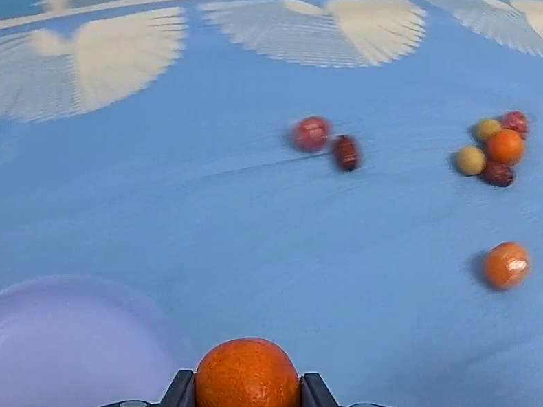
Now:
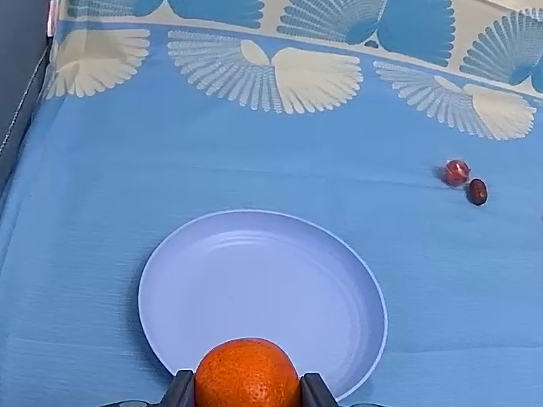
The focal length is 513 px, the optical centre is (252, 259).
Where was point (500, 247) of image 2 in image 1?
[388, 226]
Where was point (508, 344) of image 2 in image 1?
[408, 378]
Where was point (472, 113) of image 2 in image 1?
[338, 38]
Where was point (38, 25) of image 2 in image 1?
out of view
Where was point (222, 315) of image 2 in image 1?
out of view
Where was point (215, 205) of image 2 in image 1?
out of view
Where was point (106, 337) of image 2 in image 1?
out of view
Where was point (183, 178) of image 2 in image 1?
out of view
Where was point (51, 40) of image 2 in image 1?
out of view
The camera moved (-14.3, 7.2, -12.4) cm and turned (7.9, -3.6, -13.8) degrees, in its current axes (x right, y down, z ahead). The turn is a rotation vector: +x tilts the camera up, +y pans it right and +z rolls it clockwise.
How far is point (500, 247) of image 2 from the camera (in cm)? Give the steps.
In image 1: (388, 226)
Lens distortion: too large to triangulate
Estimated depth ≈ 52.1 cm
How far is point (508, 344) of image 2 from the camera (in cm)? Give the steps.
In image 1: (408, 378)
Lens distortion: too large to triangulate
Estimated depth ≈ 43.6 cm
